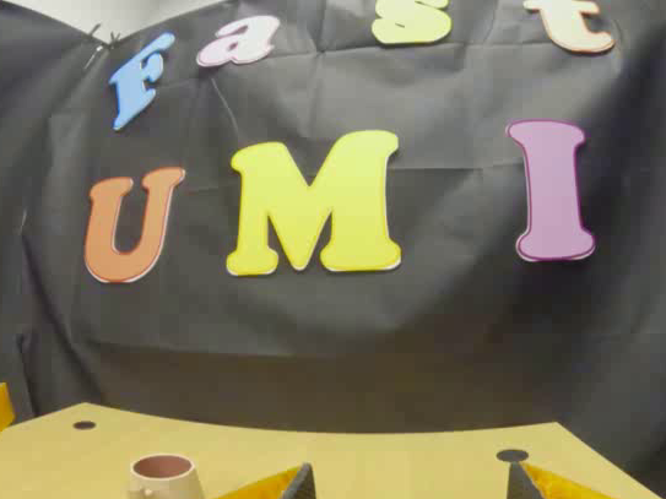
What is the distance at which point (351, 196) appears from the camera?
74.6 centimetres

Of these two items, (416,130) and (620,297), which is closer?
(620,297)

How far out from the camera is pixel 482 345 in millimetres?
618

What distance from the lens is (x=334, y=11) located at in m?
0.903

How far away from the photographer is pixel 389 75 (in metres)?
0.811

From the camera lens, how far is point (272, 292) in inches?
29.23

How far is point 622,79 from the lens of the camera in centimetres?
61.6

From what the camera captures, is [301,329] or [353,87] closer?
[301,329]

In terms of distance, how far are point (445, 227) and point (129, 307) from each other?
0.723m

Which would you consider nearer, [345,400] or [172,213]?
[345,400]

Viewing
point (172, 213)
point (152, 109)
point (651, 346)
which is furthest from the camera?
point (152, 109)

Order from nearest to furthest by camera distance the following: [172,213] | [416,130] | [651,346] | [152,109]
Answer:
[651,346] → [416,130] → [172,213] → [152,109]

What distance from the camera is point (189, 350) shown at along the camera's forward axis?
2.480 ft

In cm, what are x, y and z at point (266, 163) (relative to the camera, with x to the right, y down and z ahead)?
(-14.7, -20.9, 82.1)

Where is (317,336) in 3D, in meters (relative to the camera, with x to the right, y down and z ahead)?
(-0.032, 0.178, 0.698)

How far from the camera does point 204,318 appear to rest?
0.766 metres

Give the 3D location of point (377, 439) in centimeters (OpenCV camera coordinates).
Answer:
(6.5, 37.8, 61.3)

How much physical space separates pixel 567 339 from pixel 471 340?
0.175 m

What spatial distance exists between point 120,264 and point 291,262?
47.4 cm

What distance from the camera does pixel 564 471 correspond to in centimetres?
38.3

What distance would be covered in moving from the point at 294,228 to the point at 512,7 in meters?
0.850

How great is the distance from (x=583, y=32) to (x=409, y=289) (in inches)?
33.07

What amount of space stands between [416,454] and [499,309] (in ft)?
1.023
